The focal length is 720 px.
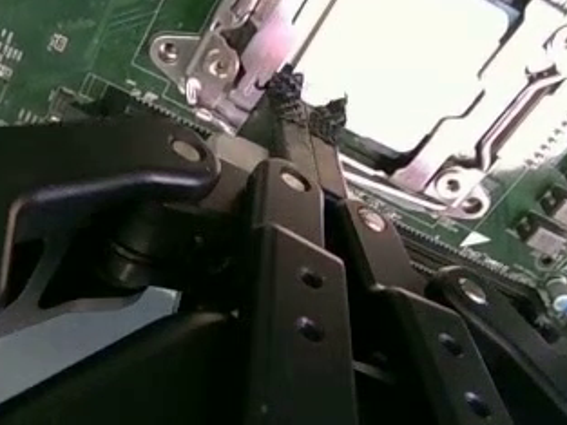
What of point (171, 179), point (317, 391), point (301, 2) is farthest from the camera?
point (301, 2)

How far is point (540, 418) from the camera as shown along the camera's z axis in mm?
103

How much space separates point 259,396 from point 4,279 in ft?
0.095

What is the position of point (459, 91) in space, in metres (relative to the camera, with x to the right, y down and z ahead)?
(0.043, -0.030, 0.178)

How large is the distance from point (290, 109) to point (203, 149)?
0.138 ft

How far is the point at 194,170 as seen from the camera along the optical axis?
108 mm

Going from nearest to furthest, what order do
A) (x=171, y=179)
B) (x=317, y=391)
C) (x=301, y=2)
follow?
1. (x=317, y=391)
2. (x=171, y=179)
3. (x=301, y=2)

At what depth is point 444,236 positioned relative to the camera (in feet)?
0.695

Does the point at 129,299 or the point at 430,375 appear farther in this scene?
the point at 129,299

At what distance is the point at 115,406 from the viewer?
2.76 inches

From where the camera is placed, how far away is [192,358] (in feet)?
0.265

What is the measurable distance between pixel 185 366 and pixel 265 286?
0.046 feet

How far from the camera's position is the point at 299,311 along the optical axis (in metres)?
0.085

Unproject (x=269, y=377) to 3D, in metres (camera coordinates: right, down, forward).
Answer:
(-0.002, 0.016, 0.073)

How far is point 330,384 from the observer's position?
7.7 centimetres

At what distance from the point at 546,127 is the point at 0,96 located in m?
0.143

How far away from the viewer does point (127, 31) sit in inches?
6.86

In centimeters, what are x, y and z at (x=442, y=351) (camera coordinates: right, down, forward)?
(2.0, 1.7, 9.3)

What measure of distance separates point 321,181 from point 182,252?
0.033 m

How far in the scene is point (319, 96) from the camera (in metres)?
0.177

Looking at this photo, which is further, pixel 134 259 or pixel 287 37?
pixel 287 37

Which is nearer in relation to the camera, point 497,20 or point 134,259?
point 134,259
